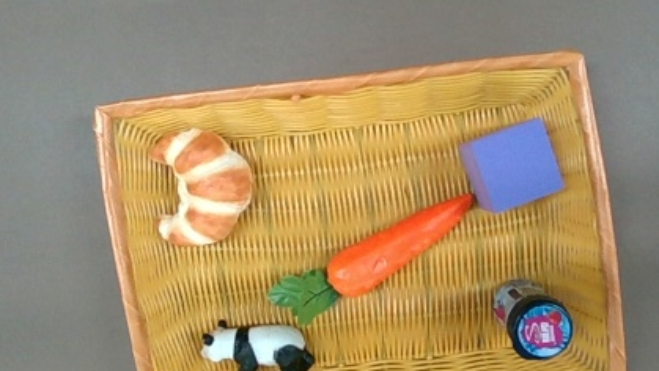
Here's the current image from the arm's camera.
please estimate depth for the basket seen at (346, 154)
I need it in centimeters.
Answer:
About 54.6 centimeters.
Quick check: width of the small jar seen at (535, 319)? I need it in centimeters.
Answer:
About 4.6 centimeters.
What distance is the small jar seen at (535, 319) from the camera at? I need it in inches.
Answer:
About 18.4 inches.
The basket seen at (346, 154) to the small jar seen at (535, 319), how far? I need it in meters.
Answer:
About 0.213 meters.
